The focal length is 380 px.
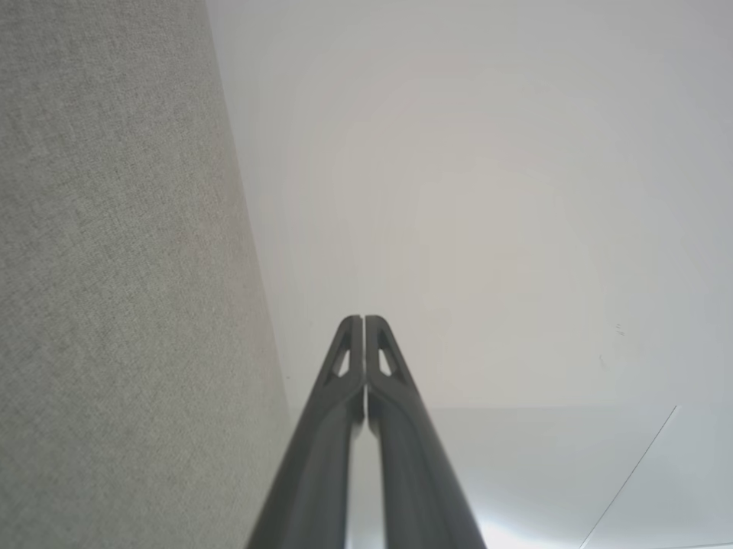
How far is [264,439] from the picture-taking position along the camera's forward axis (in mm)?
442

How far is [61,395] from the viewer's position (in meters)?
0.16

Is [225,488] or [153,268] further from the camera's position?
[225,488]

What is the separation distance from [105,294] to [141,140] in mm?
91

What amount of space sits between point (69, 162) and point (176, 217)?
85mm

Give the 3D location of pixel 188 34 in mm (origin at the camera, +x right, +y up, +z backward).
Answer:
(-134, 180, -273)

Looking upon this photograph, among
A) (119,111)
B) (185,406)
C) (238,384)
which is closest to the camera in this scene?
(119,111)

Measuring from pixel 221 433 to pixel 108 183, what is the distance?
222 millimetres

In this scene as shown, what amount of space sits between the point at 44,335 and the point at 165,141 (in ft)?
0.45

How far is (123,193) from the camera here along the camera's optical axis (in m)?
0.20

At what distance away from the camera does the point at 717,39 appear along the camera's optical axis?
1.040ft

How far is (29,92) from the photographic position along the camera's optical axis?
0.465ft

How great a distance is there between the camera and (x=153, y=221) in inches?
8.72

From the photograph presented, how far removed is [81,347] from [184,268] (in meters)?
0.09

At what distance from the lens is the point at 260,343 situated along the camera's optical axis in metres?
0.44

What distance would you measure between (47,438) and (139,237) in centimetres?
10.5

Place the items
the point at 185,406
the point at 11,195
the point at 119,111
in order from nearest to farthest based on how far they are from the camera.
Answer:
the point at 11,195
the point at 119,111
the point at 185,406

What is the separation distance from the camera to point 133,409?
0.20 meters

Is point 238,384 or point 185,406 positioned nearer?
point 185,406

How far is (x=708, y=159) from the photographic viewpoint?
369 millimetres

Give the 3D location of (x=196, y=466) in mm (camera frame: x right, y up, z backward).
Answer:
(-123, -140, -274)

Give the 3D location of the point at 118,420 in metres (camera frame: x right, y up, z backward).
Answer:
(-0.129, -0.076, -0.194)
